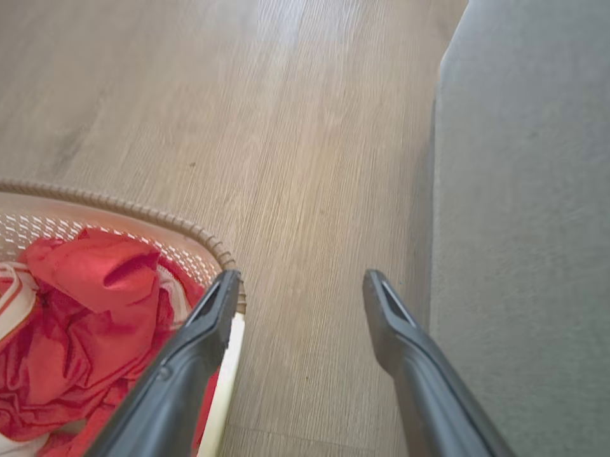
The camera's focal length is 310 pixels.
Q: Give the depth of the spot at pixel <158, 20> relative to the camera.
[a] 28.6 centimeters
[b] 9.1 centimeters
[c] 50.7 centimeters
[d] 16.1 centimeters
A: c
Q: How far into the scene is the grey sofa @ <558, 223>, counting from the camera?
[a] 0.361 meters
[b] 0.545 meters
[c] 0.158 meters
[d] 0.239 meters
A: c
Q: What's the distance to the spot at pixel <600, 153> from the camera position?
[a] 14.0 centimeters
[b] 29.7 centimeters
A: a
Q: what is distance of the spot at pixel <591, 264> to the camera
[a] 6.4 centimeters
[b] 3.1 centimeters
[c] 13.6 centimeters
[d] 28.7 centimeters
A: c
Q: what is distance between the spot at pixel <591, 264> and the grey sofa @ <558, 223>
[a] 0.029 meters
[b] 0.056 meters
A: a
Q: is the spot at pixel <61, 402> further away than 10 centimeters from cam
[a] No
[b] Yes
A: b
